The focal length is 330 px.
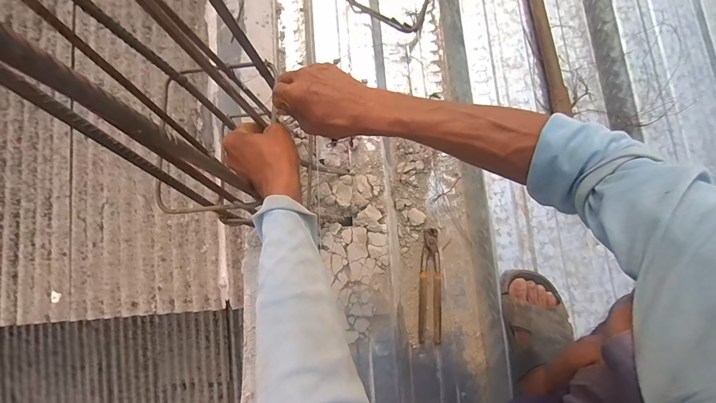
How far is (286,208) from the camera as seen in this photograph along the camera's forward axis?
0.34 meters

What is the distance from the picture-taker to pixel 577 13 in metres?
0.78

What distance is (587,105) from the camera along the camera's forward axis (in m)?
0.72

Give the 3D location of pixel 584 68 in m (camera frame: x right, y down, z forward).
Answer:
(0.512, -0.301, 0.743)

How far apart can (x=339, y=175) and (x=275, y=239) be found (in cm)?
35.3

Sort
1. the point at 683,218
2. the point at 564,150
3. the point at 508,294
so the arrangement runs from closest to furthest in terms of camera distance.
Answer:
the point at 683,218, the point at 564,150, the point at 508,294

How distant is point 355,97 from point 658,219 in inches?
11.02

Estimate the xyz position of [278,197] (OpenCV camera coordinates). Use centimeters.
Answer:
(-8.1, -0.4, 33.5)

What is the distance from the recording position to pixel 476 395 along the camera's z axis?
641 millimetres

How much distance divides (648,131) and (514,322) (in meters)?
0.48

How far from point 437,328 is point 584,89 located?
23.87 inches

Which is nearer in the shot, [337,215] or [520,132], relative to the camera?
[520,132]

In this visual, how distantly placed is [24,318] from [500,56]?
204.0 centimetres

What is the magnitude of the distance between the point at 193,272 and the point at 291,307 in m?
1.30

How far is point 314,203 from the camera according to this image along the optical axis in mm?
665

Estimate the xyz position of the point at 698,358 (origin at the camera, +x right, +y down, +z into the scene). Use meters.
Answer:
(0.182, 0.084, 0.176)

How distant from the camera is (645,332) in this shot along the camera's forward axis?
20.2cm

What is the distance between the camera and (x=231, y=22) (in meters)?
0.39

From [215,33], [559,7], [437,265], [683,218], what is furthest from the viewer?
[215,33]

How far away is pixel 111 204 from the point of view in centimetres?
145.0

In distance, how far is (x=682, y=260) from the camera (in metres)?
0.21

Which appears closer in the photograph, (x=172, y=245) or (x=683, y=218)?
(x=683, y=218)

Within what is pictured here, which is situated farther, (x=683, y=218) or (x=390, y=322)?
(x=390, y=322)
